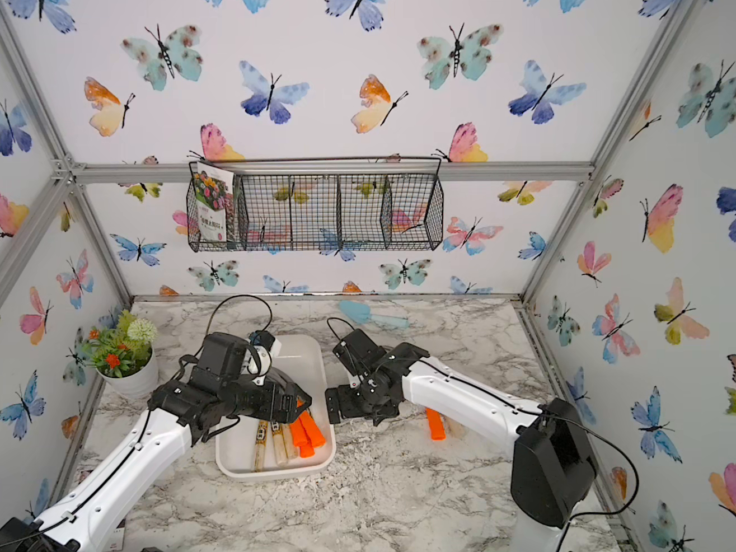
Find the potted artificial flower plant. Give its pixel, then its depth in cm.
(123, 358), 91.6 cm
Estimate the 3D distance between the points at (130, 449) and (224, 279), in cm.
81.3
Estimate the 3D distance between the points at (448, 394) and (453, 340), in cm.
61.5
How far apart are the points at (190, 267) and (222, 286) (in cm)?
10.7
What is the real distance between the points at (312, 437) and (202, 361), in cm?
39.5
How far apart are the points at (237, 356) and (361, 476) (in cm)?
44.6
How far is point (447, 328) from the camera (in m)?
1.162
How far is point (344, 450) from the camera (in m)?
0.936
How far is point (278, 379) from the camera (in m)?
1.042
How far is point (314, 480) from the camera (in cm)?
89.4
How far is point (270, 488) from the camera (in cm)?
88.5
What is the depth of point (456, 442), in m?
0.951
